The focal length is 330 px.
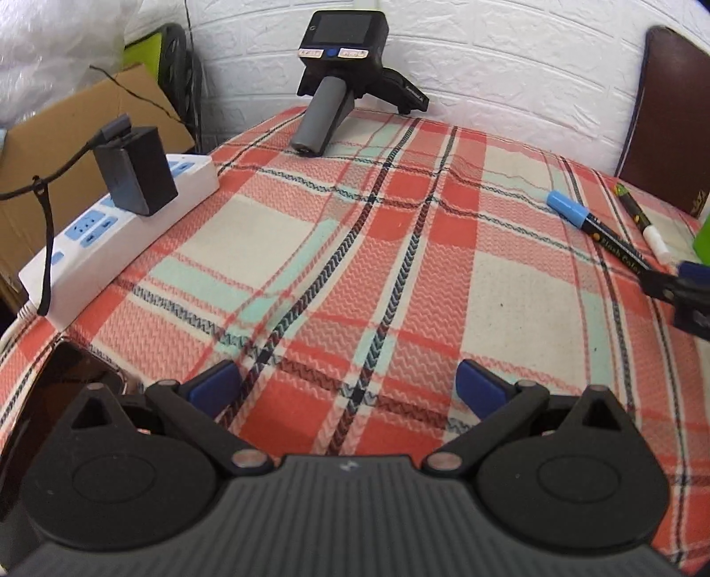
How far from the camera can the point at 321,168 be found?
0.913 ft

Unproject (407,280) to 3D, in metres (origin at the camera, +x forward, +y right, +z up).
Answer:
(0.187, 0.035, 0.003)

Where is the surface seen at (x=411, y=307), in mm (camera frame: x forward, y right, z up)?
(172, 35, -11)

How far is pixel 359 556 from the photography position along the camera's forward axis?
0.121 ft

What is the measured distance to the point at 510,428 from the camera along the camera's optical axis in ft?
0.223

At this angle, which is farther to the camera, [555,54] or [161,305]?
[555,54]

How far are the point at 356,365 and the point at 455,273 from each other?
85 mm

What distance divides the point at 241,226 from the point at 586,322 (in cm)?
23.9

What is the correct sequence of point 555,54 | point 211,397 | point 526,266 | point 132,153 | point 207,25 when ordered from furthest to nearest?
point 207,25
point 555,54
point 526,266
point 132,153
point 211,397

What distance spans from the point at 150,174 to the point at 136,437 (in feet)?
0.563

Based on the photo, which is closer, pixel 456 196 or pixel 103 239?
pixel 103 239

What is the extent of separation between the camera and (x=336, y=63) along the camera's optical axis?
277mm

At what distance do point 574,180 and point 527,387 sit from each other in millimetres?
317

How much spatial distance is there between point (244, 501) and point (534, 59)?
1.557ft

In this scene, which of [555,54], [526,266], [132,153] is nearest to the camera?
[132,153]

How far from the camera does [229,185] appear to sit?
263mm

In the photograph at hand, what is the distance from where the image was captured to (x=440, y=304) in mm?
173

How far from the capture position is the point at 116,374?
0.131 metres

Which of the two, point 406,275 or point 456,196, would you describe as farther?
point 456,196

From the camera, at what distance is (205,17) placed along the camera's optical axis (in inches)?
15.01

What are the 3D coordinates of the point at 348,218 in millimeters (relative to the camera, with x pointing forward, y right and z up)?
(233, 2, 49)

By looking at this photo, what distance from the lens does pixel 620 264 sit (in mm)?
195

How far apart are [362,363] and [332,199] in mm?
146
